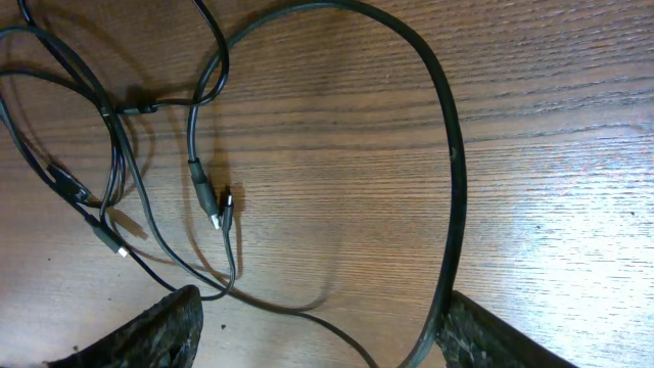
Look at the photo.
the plug at (x=205, y=193) left or right of hand	left
the plug at (x=205, y=193) depth estimate (inches)	8
